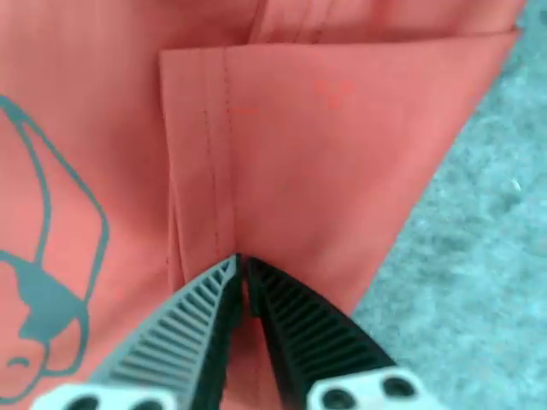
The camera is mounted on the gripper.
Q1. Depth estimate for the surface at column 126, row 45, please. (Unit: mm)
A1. 108 millimetres.

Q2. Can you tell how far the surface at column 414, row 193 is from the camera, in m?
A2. 0.124 metres.

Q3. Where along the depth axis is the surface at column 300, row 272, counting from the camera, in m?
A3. 0.127 metres.

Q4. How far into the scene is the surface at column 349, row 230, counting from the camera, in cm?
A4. 12.2 centimetres.

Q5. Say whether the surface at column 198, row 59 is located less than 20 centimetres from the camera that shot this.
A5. Yes.

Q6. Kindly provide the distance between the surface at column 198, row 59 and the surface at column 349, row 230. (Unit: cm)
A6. 6.8 centimetres.

